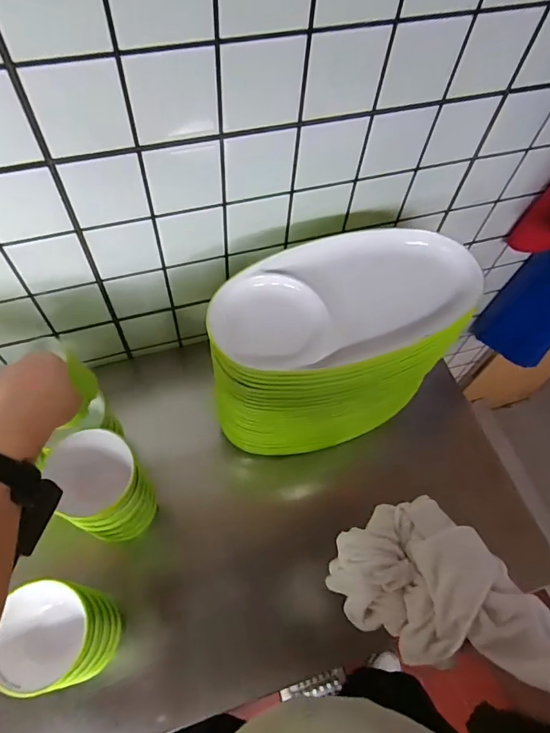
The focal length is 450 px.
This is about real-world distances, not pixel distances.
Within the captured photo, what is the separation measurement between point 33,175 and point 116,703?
0.71 meters

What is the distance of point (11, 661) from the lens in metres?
0.48

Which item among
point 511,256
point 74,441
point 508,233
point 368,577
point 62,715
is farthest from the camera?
point 511,256

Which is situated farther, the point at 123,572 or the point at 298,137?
the point at 123,572

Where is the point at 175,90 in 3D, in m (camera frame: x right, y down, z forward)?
(-0.111, -0.306, 0.514)

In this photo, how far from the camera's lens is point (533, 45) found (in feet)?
2.13

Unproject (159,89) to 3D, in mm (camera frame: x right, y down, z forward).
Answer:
(-127, -304, 507)

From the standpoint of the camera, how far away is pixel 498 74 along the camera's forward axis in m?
0.66

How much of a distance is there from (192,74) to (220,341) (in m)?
0.29

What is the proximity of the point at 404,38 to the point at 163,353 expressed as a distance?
642 mm

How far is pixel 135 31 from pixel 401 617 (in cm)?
62.0

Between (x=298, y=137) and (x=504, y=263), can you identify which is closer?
(x=298, y=137)

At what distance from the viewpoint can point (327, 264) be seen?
62.7 cm

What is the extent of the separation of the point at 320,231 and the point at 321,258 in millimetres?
186

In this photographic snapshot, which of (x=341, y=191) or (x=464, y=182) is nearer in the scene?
(x=341, y=191)

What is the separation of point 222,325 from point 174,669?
20.29 inches

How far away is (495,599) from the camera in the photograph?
0.39 meters

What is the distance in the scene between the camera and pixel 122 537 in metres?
0.65

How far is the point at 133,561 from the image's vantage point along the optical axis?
712 millimetres

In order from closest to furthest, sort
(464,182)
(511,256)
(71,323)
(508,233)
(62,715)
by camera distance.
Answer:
(62,715)
(71,323)
(464,182)
(508,233)
(511,256)

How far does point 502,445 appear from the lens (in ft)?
6.24

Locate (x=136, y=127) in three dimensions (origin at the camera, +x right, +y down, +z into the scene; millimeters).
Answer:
(-161, -275, 530)

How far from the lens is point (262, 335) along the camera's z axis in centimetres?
56.5
